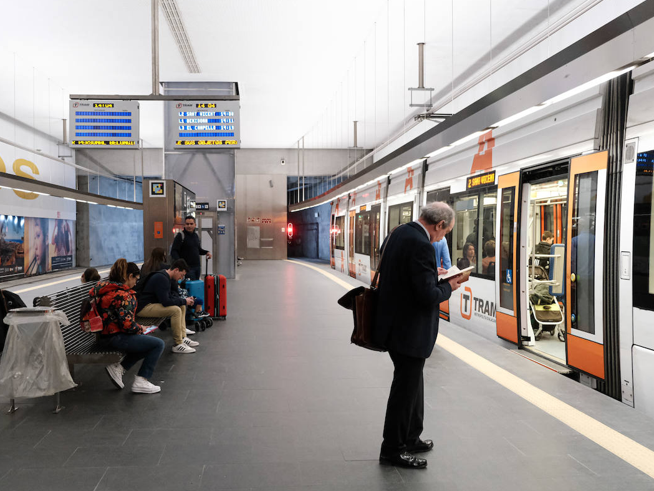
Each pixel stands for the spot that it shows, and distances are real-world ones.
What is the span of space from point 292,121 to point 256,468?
1578cm

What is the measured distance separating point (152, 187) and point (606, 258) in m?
7.81

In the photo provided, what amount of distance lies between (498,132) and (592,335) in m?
2.91

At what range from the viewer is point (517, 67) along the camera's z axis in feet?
29.9

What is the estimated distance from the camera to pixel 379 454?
10.2ft

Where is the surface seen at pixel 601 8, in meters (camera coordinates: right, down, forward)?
(3.65, -3.16, 6.85)

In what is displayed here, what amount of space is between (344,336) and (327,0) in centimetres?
534

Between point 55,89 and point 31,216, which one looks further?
point 31,216

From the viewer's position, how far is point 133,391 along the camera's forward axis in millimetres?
4229

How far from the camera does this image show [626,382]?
390 cm

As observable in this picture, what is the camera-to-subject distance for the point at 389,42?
31.0ft

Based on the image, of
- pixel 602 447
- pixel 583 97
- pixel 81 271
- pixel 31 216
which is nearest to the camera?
pixel 602 447

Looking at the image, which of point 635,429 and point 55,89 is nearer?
point 635,429

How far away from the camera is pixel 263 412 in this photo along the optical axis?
12.5ft

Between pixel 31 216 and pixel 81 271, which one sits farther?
pixel 81 271

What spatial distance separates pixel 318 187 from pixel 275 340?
85.4ft

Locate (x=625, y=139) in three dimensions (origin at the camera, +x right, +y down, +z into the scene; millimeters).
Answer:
(2284, -813, 3940)

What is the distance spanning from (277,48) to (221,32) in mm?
1314

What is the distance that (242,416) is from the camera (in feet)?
12.2

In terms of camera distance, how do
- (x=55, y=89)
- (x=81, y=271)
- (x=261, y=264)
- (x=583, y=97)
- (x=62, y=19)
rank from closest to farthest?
1. (x=583, y=97)
2. (x=62, y=19)
3. (x=55, y=89)
4. (x=81, y=271)
5. (x=261, y=264)

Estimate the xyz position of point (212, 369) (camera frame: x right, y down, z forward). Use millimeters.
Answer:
(-1182, 1276, 5038)

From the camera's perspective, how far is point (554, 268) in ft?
24.9

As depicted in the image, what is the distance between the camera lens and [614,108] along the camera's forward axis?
4087 millimetres
